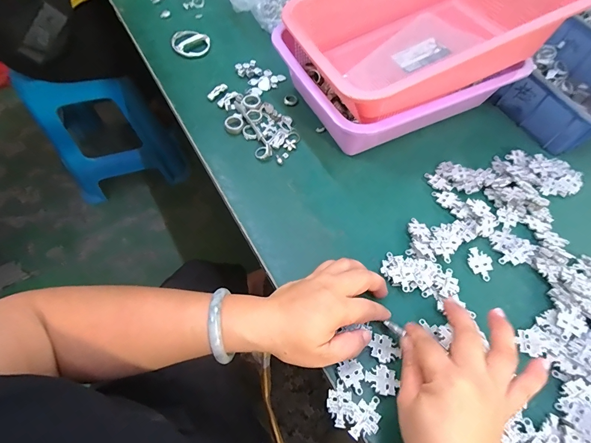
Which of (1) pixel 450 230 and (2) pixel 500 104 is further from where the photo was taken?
(2) pixel 500 104

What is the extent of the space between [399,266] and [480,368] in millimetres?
123

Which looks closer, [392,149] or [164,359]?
[164,359]

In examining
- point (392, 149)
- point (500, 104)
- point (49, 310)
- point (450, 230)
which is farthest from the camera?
point (500, 104)

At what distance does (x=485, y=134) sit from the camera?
18.09 inches

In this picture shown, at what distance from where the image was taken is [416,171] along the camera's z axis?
0.424 metres

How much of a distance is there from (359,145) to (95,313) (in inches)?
13.18

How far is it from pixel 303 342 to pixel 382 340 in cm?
9.1

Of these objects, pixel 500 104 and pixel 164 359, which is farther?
pixel 500 104

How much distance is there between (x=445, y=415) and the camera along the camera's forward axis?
22.3 centimetres

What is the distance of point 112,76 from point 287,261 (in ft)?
2.693

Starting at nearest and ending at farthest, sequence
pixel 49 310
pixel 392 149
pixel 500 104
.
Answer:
pixel 49 310, pixel 392 149, pixel 500 104

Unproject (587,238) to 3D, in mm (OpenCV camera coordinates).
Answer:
(350, 20, 383)

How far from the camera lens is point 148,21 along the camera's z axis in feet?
1.814

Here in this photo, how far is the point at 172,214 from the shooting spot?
124.9 cm

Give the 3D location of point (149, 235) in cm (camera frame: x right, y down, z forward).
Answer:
(-50.6, 4.9, 110.5)

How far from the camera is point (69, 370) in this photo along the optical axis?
26.7 centimetres

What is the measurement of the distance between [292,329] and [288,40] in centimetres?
38.0

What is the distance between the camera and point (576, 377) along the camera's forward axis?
29.9 centimetres

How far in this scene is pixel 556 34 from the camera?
20.34 inches

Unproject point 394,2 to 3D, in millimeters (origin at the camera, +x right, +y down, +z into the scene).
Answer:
(141, -311, 454)

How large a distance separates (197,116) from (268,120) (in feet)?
0.332

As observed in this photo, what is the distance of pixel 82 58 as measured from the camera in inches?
30.57
